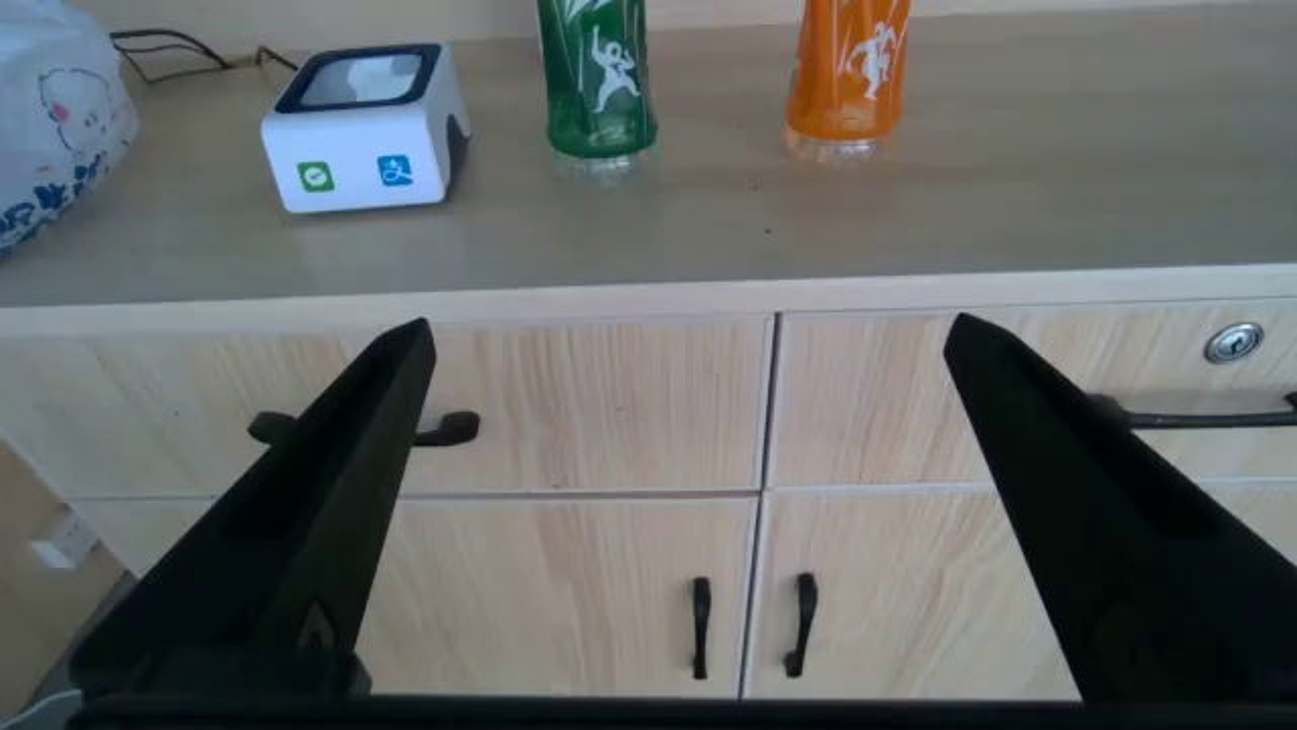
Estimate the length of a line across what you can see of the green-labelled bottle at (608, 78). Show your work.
Actual size: about 5.6 cm
Opposite edges: (545, 84), (646, 76)
Size in the image = sqrt((646 - 545)^2 + (84 - 76)^2) = 101 px
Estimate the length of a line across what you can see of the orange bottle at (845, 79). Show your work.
Actual size: about 6.2 cm
Opposite edges: (792, 76), (902, 83)
Size in the image = sqrt((902 - 792)^2 + (83 - 76)^2) = 110 px
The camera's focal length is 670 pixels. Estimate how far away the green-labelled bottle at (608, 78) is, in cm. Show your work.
Distance = focal length * actual size / size in the image = 670 * 5.6 / 101 = 37.1 cm
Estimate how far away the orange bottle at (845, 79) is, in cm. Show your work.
Distance = focal length * actual size / size in the image = 670 * 6.2 / 110 = 37.8 cm
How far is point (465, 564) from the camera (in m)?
0.459
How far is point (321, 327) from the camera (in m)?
0.324
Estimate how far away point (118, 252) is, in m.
0.360
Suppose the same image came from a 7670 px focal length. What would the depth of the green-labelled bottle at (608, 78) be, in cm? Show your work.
Distance = focal length * actual size / size in the image = 7670 * 5.6 / 101 = 425.3 cm
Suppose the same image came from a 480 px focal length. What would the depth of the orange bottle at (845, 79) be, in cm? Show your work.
Distance = focal length * actual size / size in the image = 480 * 6.2 / 110 = 27.1 cm
